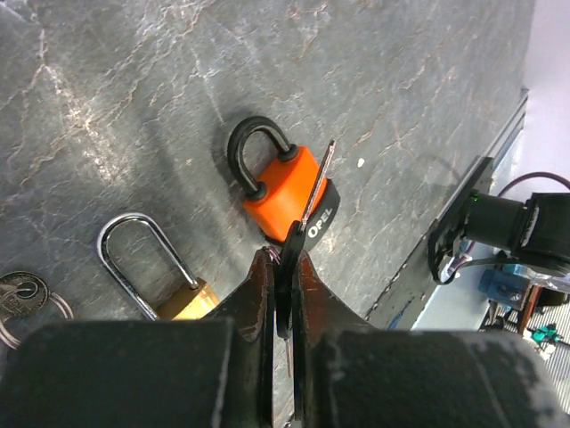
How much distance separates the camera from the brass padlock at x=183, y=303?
Roughly 146 mm

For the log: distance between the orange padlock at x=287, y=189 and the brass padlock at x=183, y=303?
Roughly 67 mm

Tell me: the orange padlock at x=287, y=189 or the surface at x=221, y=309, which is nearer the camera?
The surface at x=221, y=309

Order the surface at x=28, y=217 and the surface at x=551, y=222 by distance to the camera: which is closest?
The surface at x=28, y=217

